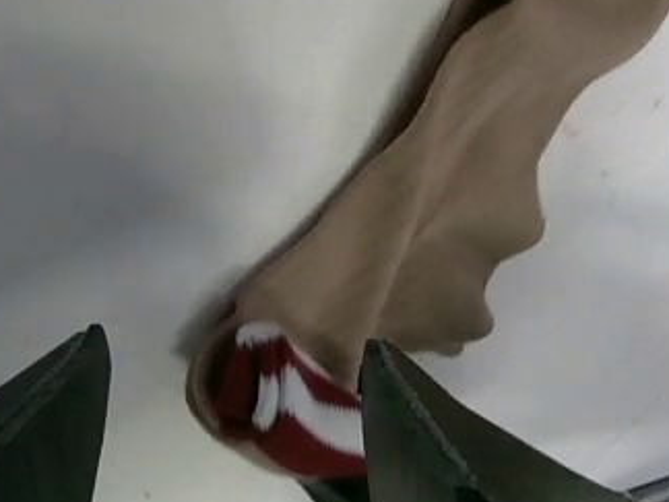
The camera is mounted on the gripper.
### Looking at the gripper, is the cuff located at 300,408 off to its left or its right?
Right.

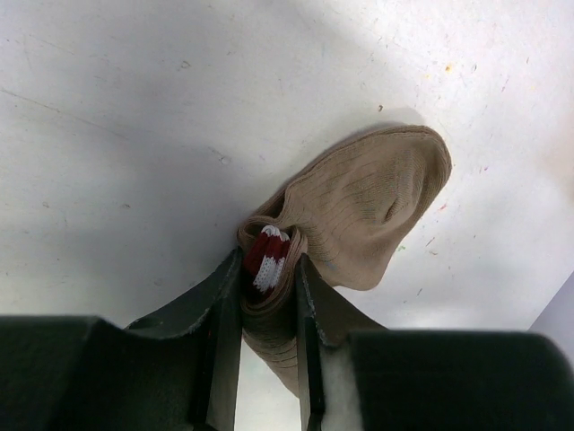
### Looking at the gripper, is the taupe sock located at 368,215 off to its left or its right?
Right.

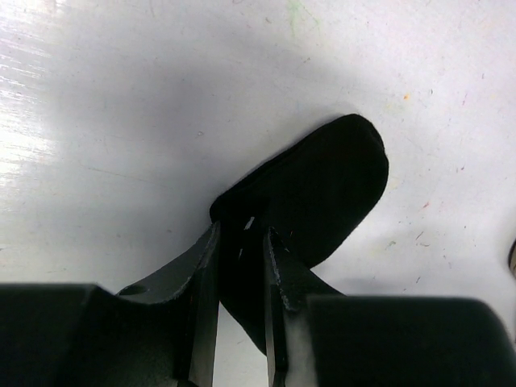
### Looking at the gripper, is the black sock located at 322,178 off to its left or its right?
Right.

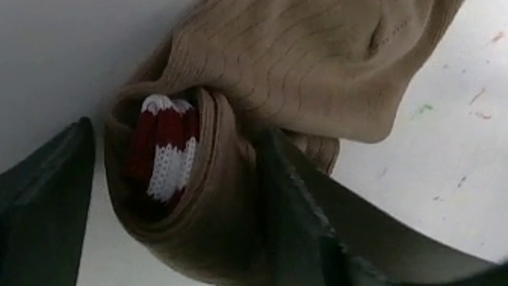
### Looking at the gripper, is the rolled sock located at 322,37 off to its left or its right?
Right.

